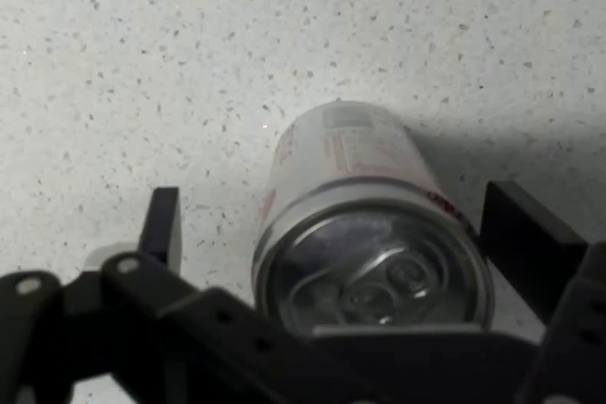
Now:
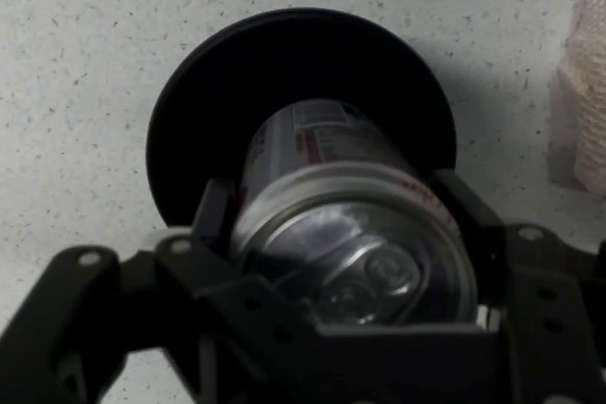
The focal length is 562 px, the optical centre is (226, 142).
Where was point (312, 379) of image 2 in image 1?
on the gripper
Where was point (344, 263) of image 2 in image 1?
moved
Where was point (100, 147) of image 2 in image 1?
[536, 65]
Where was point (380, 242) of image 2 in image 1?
moved
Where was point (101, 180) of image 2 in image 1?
[538, 115]
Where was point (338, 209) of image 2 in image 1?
moved
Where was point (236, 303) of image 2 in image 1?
on the gripper
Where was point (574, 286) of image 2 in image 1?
on the gripper
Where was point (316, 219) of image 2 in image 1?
moved
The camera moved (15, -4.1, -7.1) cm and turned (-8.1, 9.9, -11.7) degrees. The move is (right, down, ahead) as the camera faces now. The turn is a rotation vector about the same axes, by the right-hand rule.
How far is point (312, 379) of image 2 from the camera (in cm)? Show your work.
In image 1: it moves with the camera, so can't triangulate
Depth ≈ 7.5 cm
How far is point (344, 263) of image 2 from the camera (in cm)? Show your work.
In image 1: it moved, so can't triangulate
Depth ≈ 13.4 cm
